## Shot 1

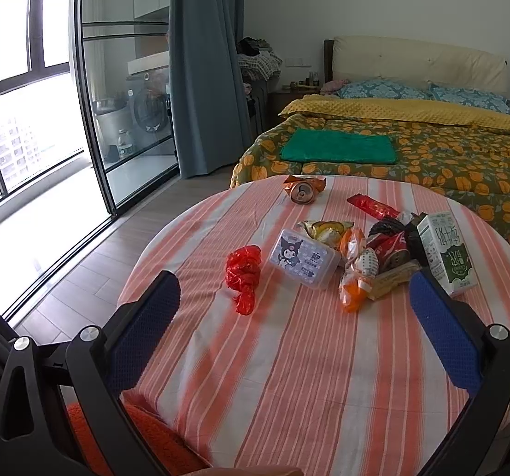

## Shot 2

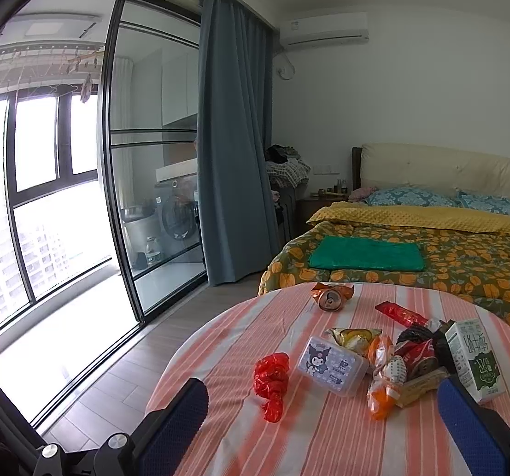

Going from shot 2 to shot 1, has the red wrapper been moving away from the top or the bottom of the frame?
The bottom.
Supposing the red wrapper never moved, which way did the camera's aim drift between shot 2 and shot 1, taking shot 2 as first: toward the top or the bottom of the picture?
The bottom.
